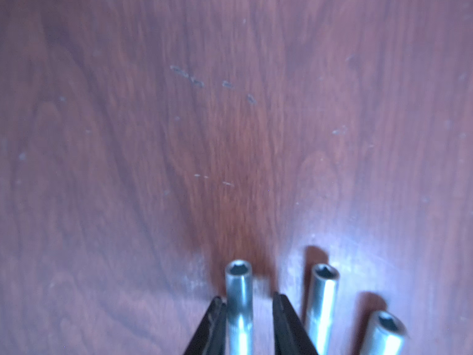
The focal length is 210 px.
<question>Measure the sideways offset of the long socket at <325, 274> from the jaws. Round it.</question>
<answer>Right 3 cm.</answer>
